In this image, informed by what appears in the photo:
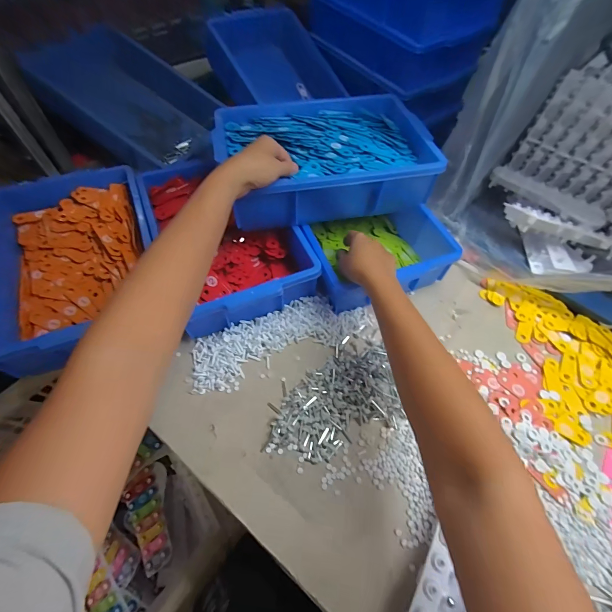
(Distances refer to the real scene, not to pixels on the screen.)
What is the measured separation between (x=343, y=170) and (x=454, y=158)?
0.189m

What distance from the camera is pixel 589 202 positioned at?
68.0 centimetres

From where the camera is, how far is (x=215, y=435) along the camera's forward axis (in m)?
0.454

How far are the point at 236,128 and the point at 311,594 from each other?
709 mm

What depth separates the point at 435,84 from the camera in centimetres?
67.4

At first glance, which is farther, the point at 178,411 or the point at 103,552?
the point at 103,552

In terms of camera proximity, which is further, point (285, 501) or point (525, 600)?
point (285, 501)

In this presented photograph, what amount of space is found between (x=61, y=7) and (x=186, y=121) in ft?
1.412

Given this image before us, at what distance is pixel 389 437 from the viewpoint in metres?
0.460

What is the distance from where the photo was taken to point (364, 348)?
0.539 meters

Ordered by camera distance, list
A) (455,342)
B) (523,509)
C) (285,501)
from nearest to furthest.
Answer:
(523,509) → (285,501) → (455,342)

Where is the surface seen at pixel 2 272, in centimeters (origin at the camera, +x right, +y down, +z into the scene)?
(-48.2, -5.3, 49.3)

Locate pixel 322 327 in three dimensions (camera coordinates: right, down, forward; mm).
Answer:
(29, 38, 544)

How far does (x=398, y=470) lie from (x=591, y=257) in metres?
0.578

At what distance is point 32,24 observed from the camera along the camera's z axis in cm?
78.2

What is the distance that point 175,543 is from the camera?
0.763 m

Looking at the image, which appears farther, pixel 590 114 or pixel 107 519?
pixel 590 114

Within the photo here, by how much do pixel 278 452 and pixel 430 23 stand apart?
0.796 metres

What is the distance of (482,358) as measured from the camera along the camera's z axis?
0.543m

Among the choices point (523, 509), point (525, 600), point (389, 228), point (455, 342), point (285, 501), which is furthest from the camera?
point (389, 228)

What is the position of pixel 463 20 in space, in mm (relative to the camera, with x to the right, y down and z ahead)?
(301, -545, 593)

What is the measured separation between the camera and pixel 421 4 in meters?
0.567

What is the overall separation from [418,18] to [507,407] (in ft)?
2.330
